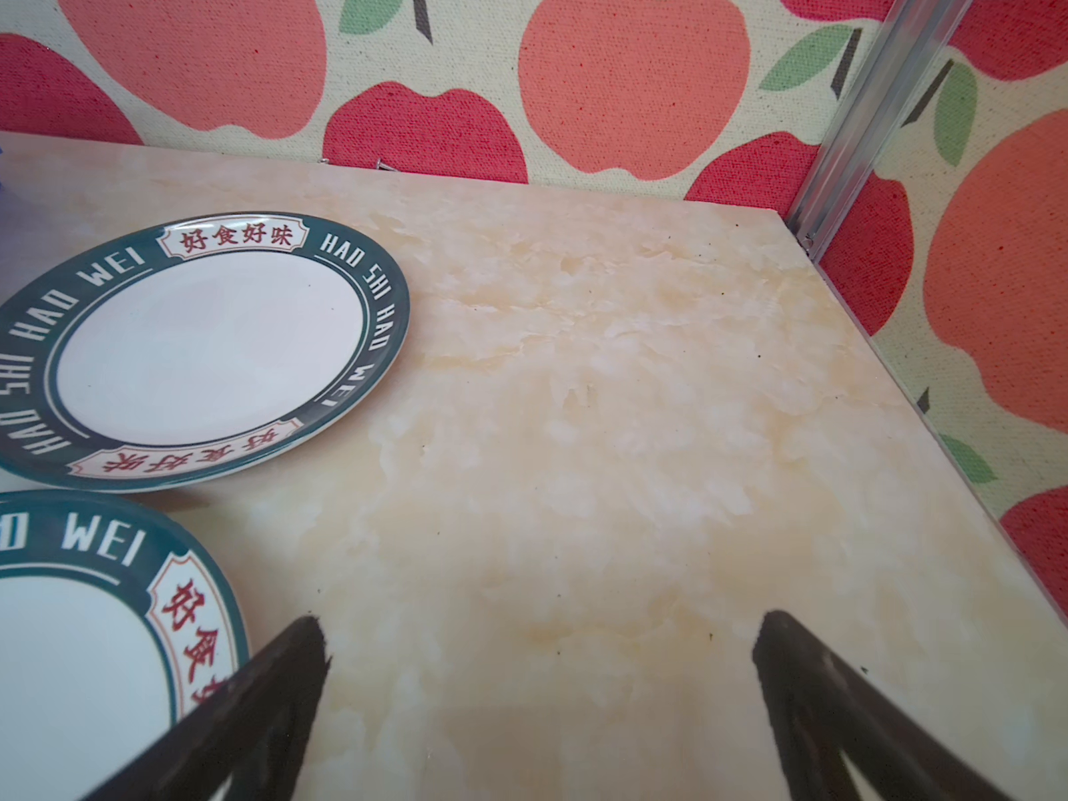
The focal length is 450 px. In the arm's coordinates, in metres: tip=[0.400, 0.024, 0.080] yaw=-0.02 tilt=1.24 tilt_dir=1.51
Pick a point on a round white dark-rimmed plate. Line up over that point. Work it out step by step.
Round white dark-rimmed plate: at (183, 352)
Spot straight below the gripper: (512, 710)
Gap right in the image ≈ -0.170 m
Gap up in the image ≈ 0.139 m
Image right, in the arm's axes = (cos(yaw), sin(yaw)) = (cos(-0.02), sin(-0.02)) = (1.000, -0.020)
Image up, in the arm's axes = (-sin(yaw), cos(yaw)) = (0.020, 1.000)
Move = gap right · image right + gap up · image up = -0.170 · (1.000, -0.020) + 0.139 · (0.020, 1.000) = (-0.167, 0.142) m
Goal = tip + move = (0.400, 0.024) + (-0.167, 0.142) = (0.233, 0.166) m
Distance to move = √((-0.167)² + 0.142²) = 0.219 m
Lined up already (within 0.02 m)? 0.219 ≥ 0.02, so no
